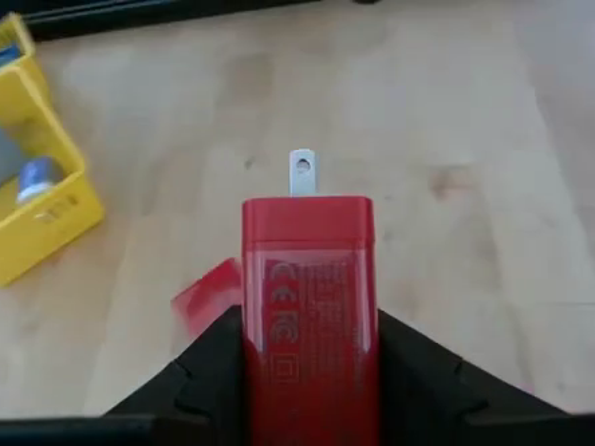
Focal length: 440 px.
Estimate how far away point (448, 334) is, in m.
0.22
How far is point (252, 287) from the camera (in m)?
0.09
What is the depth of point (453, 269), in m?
0.24
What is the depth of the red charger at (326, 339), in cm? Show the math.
Actual size ≈ 2.6 cm
Edge pixels: (246, 340), (377, 339)
Size in pixels = √((377 - 246)² + (340 - 339)²) = 131 px
Distance = focal length · actual size / size in pixels = 440 · 2.6 / 131 = 8.7 cm
